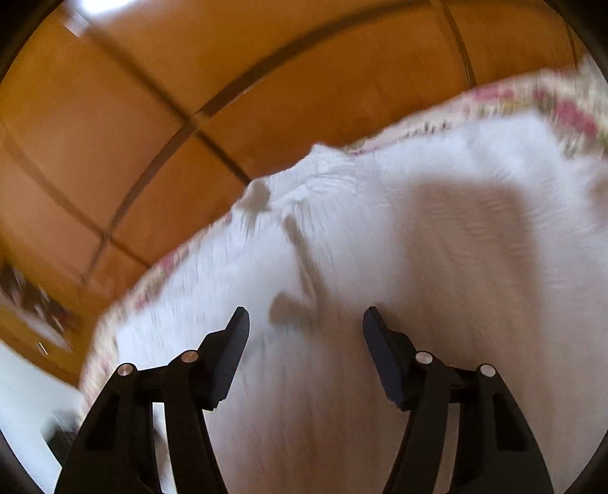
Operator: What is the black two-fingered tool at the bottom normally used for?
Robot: Gripping and picking things up
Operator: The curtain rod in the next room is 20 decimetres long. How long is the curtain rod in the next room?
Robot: 20 decimetres
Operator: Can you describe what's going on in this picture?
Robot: A black two-fingered gripper is held open over a large piece of soft white fabric with folds and shadows across it. Some patterned cloth shows around its edges, and a shiny orange-brown surface with dark lines is behind it. The view is rounded off by dark corners.
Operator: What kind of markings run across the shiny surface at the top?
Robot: Dark lines dividing it into panels
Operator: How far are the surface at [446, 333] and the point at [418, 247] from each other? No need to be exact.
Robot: 54 millimetres
